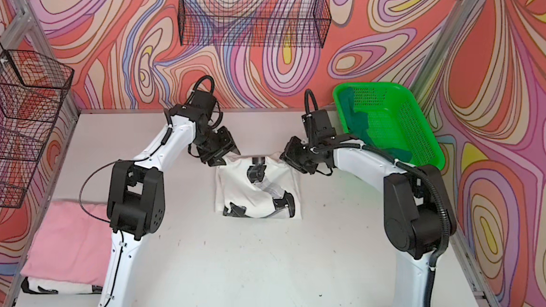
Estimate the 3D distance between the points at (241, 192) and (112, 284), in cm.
44.0
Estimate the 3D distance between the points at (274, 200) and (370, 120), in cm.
51.4
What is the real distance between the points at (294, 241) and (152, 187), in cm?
47.7
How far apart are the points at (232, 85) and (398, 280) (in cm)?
79.6
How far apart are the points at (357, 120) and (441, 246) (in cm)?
70.3
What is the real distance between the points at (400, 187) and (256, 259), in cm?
45.7
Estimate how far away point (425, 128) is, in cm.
108.3
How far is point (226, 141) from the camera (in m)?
0.922
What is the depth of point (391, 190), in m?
0.564
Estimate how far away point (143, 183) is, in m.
0.616
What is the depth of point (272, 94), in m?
1.251
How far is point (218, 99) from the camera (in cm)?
126.1
